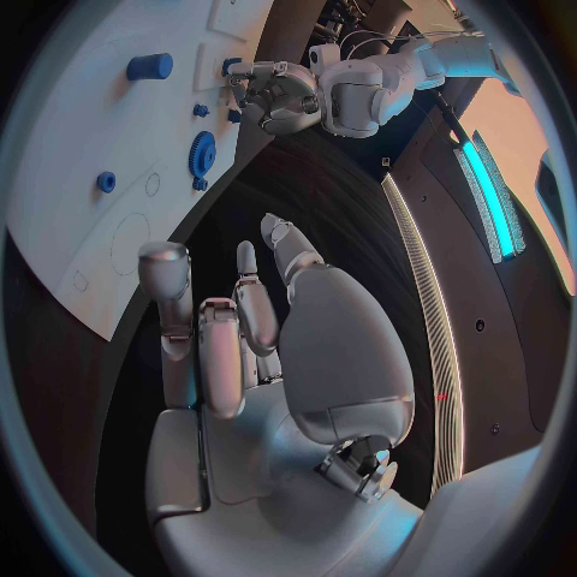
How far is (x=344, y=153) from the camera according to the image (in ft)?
7.56

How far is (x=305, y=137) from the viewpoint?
184.1 cm

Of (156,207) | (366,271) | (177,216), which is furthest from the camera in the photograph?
(366,271)

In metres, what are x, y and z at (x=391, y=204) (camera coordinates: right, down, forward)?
(1.666, -1.052, 2.072)

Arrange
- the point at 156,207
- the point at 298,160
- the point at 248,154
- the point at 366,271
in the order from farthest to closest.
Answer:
1. the point at 298,160
2. the point at 366,271
3. the point at 248,154
4. the point at 156,207

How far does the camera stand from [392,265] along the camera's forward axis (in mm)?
1250

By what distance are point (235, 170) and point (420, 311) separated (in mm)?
1614

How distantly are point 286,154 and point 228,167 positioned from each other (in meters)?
1.24

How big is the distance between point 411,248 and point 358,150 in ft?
5.74

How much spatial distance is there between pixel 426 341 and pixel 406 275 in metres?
0.54

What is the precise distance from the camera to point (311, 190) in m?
1.17

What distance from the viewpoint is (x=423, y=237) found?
54.05 inches

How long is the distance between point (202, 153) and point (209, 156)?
0.02m

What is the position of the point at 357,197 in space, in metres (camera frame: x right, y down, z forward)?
(0.791, -0.791, 1.541)

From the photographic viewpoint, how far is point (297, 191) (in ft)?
3.52

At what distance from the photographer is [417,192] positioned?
1610 millimetres

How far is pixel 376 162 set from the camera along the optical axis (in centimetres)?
229.1

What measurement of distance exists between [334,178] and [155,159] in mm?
1737

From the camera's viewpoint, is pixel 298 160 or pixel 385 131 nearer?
pixel 298 160

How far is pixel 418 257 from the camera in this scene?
1352 mm

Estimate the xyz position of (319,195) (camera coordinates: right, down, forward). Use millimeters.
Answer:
(276, -596, 1185)

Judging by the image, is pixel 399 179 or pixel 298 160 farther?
pixel 399 179

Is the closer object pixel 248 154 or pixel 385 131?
pixel 248 154
